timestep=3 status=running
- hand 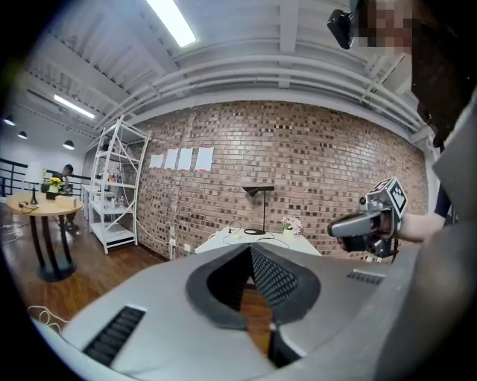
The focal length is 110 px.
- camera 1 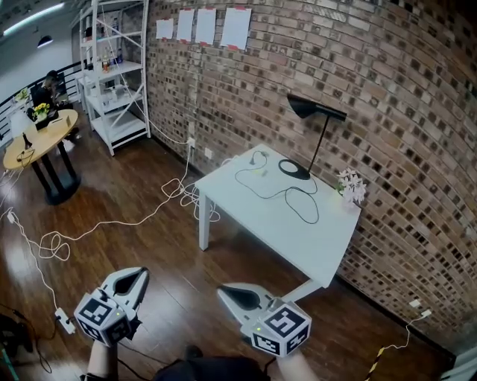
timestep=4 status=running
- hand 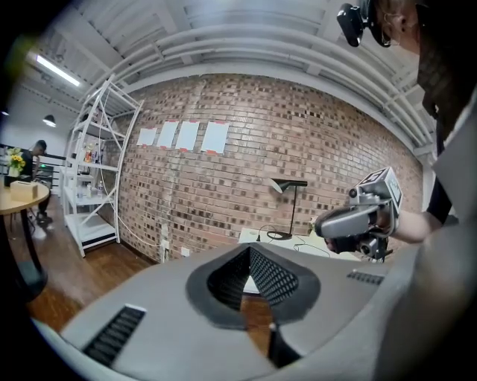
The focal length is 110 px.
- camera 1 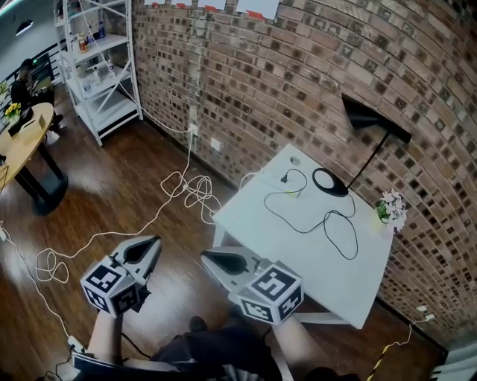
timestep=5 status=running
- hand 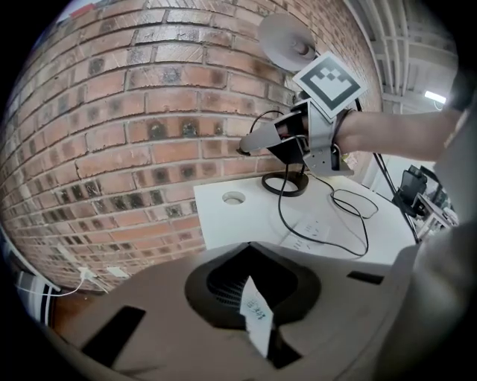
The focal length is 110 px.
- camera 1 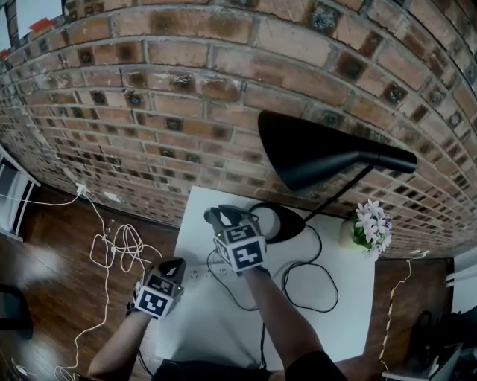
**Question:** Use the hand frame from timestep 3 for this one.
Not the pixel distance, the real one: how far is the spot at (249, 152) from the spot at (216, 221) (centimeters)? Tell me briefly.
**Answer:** About 86 centimeters apart.

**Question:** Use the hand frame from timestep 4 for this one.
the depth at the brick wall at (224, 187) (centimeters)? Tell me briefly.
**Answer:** That's 93 centimeters.

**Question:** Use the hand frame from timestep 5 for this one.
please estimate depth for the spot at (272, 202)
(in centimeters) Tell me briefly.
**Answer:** Approximately 28 centimeters.

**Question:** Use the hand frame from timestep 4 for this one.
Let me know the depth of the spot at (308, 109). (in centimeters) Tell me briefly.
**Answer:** Somewhere near 93 centimeters.

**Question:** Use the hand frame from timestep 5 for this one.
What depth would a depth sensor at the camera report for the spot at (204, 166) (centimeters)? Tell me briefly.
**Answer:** Around 30 centimeters.

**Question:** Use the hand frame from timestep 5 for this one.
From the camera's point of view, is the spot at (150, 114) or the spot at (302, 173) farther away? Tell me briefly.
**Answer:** The spot at (302, 173) is farther.

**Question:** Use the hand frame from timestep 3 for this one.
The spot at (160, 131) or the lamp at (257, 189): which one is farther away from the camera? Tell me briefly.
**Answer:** Probably the spot at (160, 131).

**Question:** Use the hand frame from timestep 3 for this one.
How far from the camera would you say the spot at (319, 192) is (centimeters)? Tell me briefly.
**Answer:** I'd say 107 centimeters.

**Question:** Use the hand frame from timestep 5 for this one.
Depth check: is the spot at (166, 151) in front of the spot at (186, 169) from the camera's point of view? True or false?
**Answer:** true

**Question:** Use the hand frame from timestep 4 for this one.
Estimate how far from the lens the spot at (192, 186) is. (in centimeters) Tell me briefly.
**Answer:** Maybe 94 centimeters.

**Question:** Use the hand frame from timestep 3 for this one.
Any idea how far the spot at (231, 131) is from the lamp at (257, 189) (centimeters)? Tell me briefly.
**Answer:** Straight line: 78 centimeters.

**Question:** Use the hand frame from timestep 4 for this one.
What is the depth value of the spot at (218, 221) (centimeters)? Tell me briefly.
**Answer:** It's roughly 92 centimeters from the lens.

